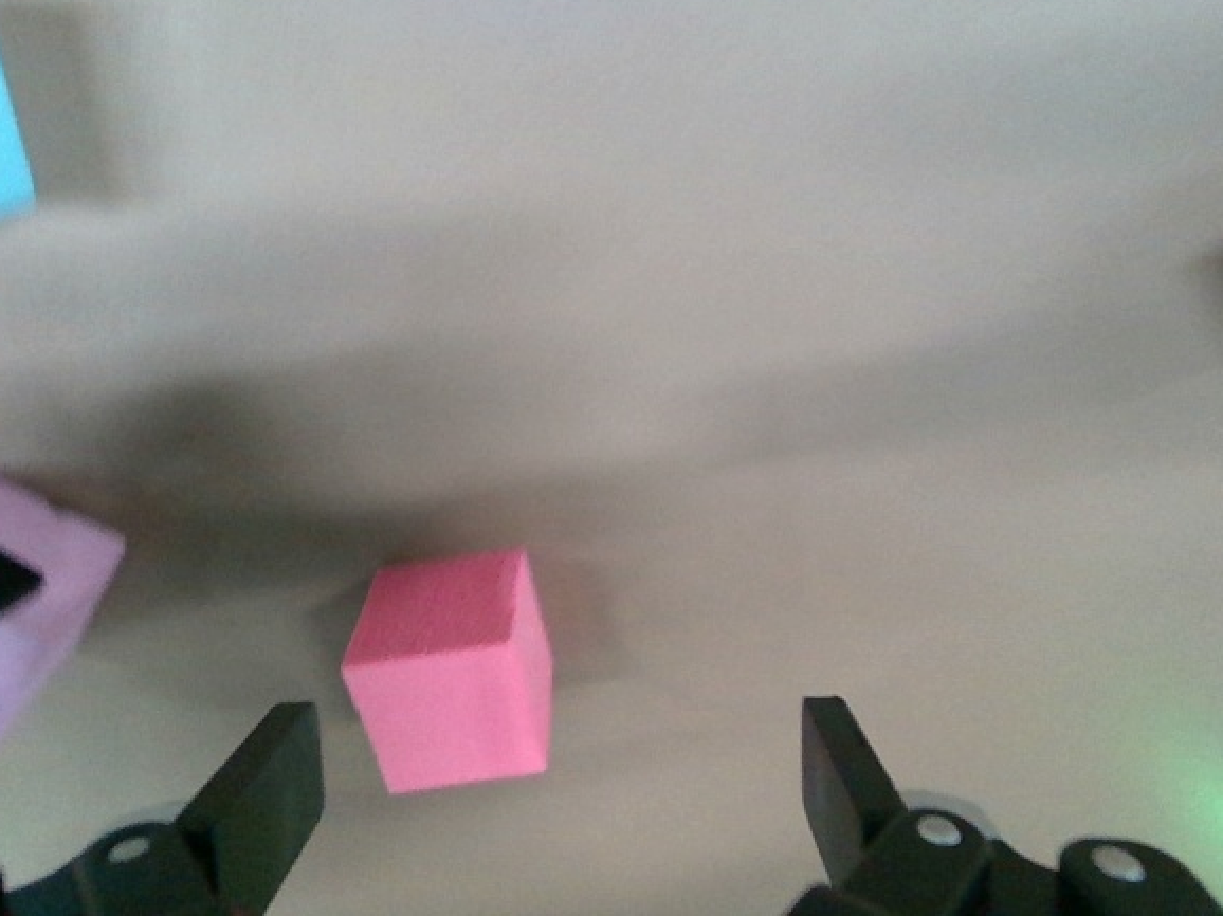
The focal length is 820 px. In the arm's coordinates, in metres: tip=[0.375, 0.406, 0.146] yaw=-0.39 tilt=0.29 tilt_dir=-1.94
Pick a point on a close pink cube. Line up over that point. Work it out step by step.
Close pink cube: pixel (447, 671)
Where the gripper would land: (580, 413)
Error right in the picture ≈ -0.046 m
Error up in the picture ≈ -0.067 m
Picture right, in the arm's axes = (cos(yaw), sin(yaw)) = (cos(-0.39), sin(-0.39)) = (0.925, -0.380)
Picture up, in the arm's axes = (-sin(yaw), cos(yaw)) = (0.380, 0.925)
Move = error right × picture right + error up × picture up = -0.046 × (0.925, -0.380) + (-0.067) × (0.380, 0.925) = (-0.068, -0.044) m
Target = tip + move = (0.375, 0.406) + (-0.068, -0.044) = (0.307, 0.362) m
Length of the move = √((-0.068)² + (-0.044)²) = 0.081 m
Lined up before the move (within 0.02 m)? 0.081 ≥ 0.02, so no
